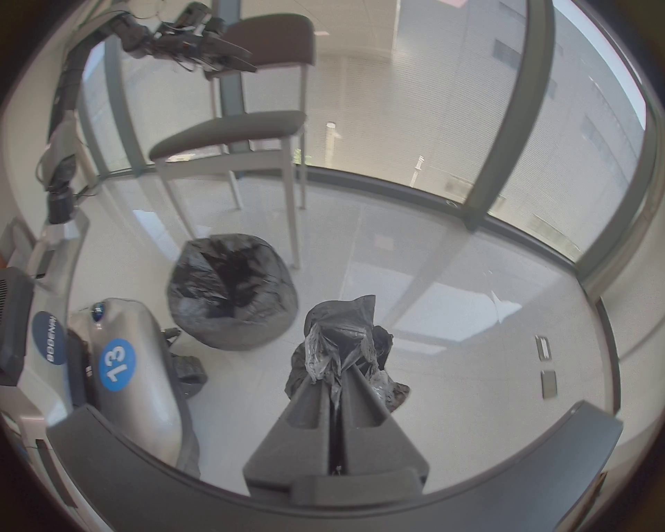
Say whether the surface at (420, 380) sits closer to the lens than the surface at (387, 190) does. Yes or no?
Yes
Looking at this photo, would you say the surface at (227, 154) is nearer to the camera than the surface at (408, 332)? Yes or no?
Yes
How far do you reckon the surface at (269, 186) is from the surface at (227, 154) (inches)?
29.3
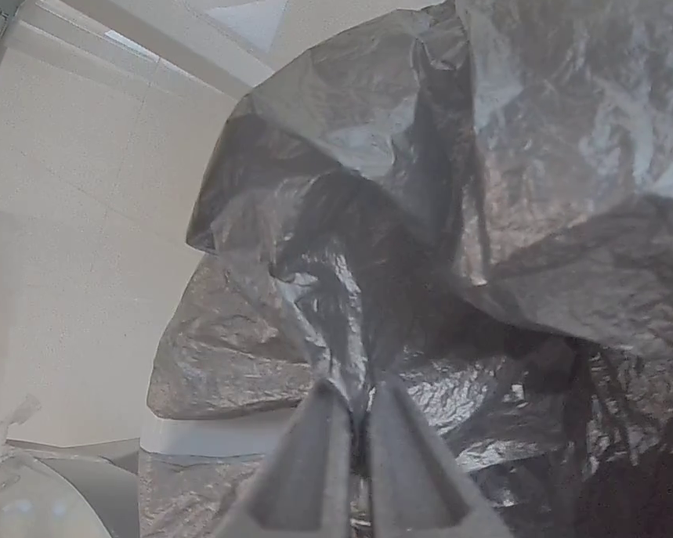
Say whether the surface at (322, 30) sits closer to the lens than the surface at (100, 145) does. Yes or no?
Yes
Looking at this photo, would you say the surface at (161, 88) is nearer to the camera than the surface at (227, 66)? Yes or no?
No
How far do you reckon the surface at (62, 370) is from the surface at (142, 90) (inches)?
20.7
